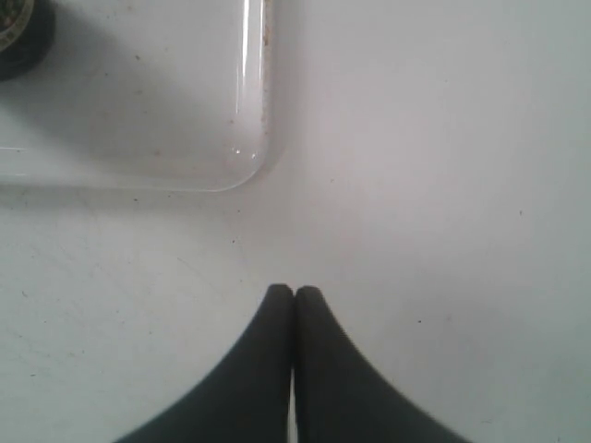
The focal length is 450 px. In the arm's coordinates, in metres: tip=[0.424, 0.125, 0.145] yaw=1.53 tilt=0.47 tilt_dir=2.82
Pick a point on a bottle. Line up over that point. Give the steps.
Bottle: pixel (28, 20)
Where the gripper would land: (253, 281)
Offset right in the picture ≈ -0.110 m
Offset up in the picture ≈ 0.121 m
Picture right, in the arm's axes = (cos(yaw), sin(yaw)) = (cos(1.53), sin(1.53)) = (0.041, 0.999)
Picture up, in the arm's axes = (-sin(yaw), cos(yaw)) = (-0.999, 0.041)
Move = offset right × picture right + offset up × picture up = -0.110 × (0.041, 0.999) + 0.121 × (-0.999, 0.041) = (-0.125, -0.105) m
Goal = tip + move = (0.424, 0.125) + (-0.125, -0.105) = (0.299, 0.020) m
Length of the move = √((-0.125)² + (-0.105)²) = 0.163 m
Lined up before the move (within 0.02 m)? 0.163 ≥ 0.02, so no
